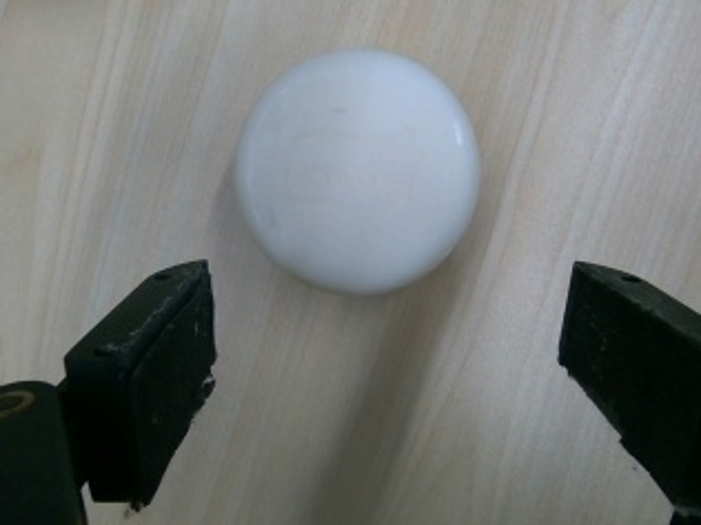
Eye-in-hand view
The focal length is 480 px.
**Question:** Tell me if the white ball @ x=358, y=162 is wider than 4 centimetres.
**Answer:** Yes

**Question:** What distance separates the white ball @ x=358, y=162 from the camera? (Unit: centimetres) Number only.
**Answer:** 11.9

